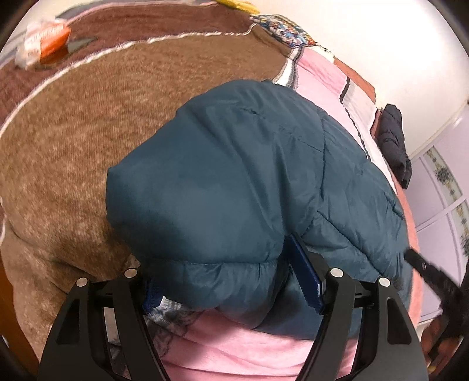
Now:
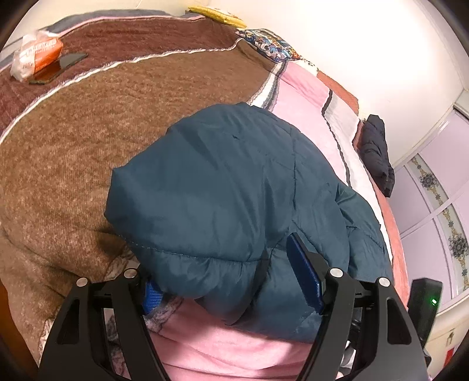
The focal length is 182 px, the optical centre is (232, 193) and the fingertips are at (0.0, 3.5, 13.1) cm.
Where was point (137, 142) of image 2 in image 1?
[157, 119]
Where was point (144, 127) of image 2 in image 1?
[164, 103]
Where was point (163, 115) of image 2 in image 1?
[185, 91]
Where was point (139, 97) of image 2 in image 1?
[156, 74]
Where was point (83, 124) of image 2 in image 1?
[94, 102]
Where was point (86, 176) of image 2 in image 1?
[97, 157]
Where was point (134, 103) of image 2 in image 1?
[151, 79]
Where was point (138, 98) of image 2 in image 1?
[156, 75]
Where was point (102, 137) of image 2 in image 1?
[116, 114]
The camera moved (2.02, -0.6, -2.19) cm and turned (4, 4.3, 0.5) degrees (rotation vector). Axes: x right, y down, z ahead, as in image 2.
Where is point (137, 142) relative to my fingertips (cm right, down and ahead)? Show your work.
Same point in image 1: (157, 119)
Lens distortion: too large to triangulate
Estimated depth ≈ 19.5 cm
Right of the camera ≈ -11.5 cm
Down from the camera ≈ -6.2 cm
From the fingertips = (right, down, depth) − fingertips = (-11.5, -6.2, 19.5) − (0.0, 3.5, 13.1) = (-11.5, -9.7, 6.4) cm
Would closing now pinch that exact spot? no
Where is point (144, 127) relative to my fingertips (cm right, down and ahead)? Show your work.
Same point in image 1: (164, 103)
Lens distortion: too large to triangulate
Estimated depth ≈ 20.9 cm
Right of the camera ≈ -11.6 cm
Down from the camera ≈ -8.7 cm
From the fingertips = (right, down, depth) − fingertips = (-11.6, -8.7, 20.9) − (0.0, 3.5, 13.1) = (-11.6, -12.2, 7.8) cm
Would closing now pinch that exact spot? no
